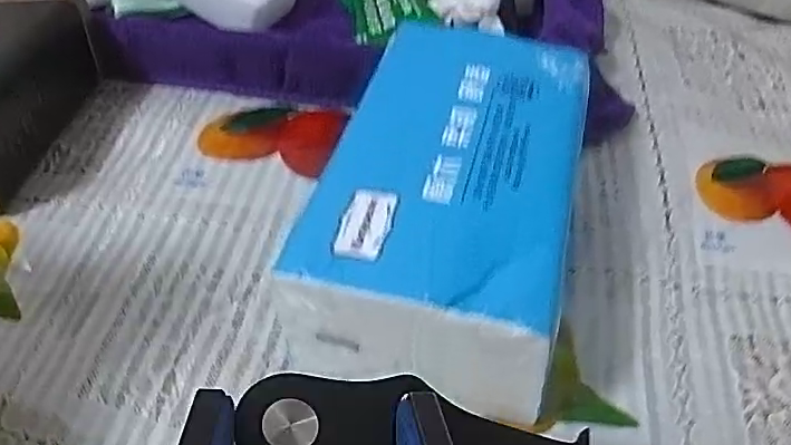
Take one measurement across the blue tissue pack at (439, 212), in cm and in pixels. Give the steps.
Actual size ~ 8.4 cm
Opposite edges: (315, 186), (567, 240)
Size in pixels = sqrt((567 - 315)**2 + (240 - 186)**2) = 258 px
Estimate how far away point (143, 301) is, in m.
0.275
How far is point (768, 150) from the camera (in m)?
0.305
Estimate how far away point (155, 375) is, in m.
0.247
